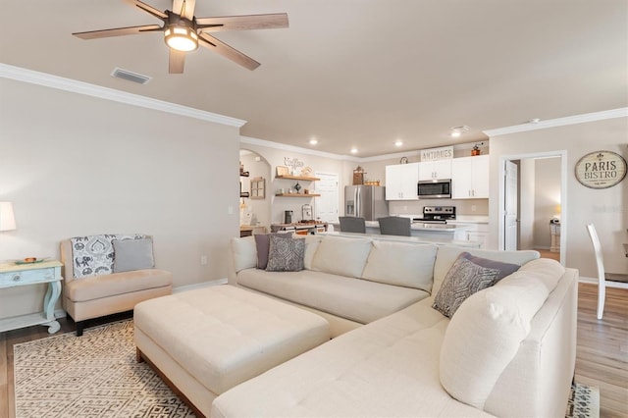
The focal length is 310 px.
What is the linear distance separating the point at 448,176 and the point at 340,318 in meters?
4.97

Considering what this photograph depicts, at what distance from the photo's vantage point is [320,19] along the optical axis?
7.29ft

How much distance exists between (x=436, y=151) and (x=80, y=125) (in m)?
6.25

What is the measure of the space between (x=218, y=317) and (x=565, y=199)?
5.38 m

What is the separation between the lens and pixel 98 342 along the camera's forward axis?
2744 mm

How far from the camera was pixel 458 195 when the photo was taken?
629 cm

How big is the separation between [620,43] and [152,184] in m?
4.98

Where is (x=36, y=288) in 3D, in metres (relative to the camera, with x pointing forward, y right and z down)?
(3.20, -2.86, 0.83)

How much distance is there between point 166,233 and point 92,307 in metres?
1.35

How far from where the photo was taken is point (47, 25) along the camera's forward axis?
2303mm

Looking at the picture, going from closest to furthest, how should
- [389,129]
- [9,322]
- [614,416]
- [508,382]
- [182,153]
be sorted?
1. [508,382]
2. [614,416]
3. [9,322]
4. [182,153]
5. [389,129]

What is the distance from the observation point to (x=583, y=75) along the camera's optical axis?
3162mm

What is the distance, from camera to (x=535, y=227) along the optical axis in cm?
848

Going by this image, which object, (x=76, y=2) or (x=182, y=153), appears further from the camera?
(x=182, y=153)

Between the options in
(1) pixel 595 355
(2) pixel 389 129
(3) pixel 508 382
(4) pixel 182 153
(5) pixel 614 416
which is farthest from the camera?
(2) pixel 389 129

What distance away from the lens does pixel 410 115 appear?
448cm

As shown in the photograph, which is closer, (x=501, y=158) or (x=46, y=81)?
(x=46, y=81)

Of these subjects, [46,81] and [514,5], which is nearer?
[514,5]

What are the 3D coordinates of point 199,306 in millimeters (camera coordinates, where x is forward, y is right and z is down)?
(2229, -823, 703)

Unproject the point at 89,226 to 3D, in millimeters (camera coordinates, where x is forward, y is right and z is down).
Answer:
(3539, -2563, 196)

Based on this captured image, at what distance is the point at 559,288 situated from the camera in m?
1.56

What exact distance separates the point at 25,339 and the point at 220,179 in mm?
2807

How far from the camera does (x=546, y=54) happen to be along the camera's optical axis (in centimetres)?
273
